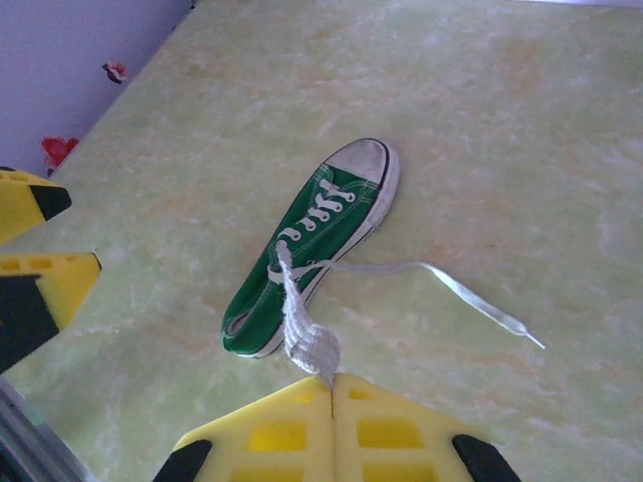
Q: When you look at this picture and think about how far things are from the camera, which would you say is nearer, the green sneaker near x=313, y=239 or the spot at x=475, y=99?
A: the green sneaker near x=313, y=239
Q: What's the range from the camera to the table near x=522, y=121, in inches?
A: approximately 16.2 in
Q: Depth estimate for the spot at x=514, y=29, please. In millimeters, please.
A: approximately 468 mm
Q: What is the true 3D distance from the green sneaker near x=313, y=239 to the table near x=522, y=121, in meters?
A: approximately 0.257 m
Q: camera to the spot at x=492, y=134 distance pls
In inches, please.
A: approximately 16.3 in
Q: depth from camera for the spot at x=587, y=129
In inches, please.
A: approximately 15.2 in
